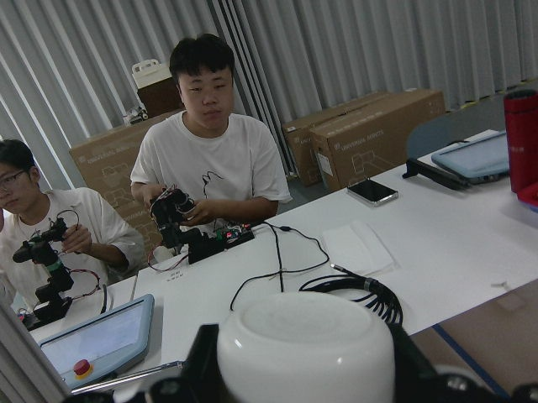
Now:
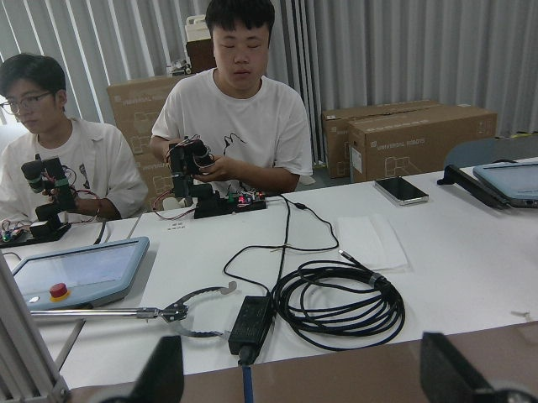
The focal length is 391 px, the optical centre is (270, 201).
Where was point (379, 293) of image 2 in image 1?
[375, 296]
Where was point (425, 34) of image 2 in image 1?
[359, 31]
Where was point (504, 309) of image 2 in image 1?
[485, 283]
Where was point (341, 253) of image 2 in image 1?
[333, 267]
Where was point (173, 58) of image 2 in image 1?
[127, 107]
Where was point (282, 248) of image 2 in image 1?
[279, 273]
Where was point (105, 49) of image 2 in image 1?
[58, 114]
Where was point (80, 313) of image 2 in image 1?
[108, 384]
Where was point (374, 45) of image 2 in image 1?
[315, 53]
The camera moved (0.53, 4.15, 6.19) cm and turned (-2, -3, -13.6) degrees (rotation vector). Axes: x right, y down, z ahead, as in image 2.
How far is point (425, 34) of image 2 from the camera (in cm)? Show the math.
Same point in image 1: (359, 31)
Lens distortion: small
Without the rotation = (359, 31) rotated by (2, 3, 13.6) degrees = (423, 41)
Disparity in y = 41 - 34 = 7 px, too small to triangulate
Depth ≈ 315.3 cm
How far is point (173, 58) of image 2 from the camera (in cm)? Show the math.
Same point in image 1: (127, 107)
Lens distortion: small
Without the rotation = (127, 107) rotated by (2, 3, 13.6) degrees = (176, 66)
Disparity in y = 66 - 58 = 8 px, too small to triangulate
Depth ≈ 300.3 cm
